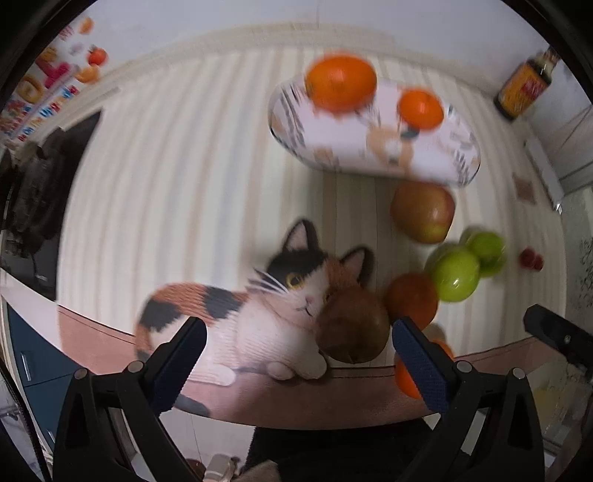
Q: From the red apple seen at (423, 211), how far is the reddish fruit seen at (410, 299)?
A: 75mm B: 157mm
A: A
Q: Straight-line distance, the brown fruit seen at (352, 326) to point (305, 369)?
A: 46mm B: 84mm
A: B
Q: I'd like the distance from the camera to the brown fruit seen at (352, 326).
A: 225mm B: 317mm C: 446mm D: 160mm
A: D
Q: camera to the patterned oval plate seen at (437, 163) distance pls
A: 420mm B: 230mm
A: B
Q: distance camera point (247, 240)
A: 1059mm B: 490mm C: 227mm
A: C
Q: Estimate the real-world distance between point (387, 304) and the patterned oval plate seen at (437, 163).
A: 110mm B: 189mm
A: B
